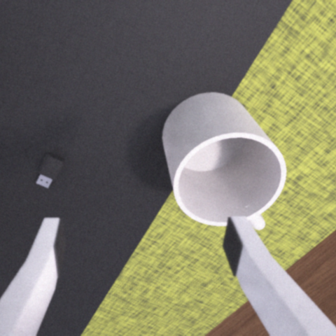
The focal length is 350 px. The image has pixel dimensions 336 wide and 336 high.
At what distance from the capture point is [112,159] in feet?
1.028

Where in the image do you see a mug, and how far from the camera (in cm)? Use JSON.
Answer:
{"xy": [223, 163], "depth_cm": 32.4}

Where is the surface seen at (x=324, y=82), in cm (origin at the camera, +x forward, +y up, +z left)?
(30.1, 6.9, -12.5)

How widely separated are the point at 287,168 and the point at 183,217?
0.109m

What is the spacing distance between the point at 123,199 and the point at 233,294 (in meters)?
0.194

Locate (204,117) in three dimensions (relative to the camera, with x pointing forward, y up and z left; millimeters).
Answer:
(254, 36, -25)

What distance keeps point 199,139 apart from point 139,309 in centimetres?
27.9

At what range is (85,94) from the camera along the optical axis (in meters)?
0.279

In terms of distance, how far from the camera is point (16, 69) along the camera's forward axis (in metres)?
0.261

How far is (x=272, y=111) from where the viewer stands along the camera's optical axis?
309 millimetres

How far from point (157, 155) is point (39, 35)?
14.0cm

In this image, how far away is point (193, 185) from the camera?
299 millimetres

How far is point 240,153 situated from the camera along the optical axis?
319 millimetres

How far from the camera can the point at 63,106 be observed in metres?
0.281

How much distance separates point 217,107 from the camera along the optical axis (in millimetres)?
263
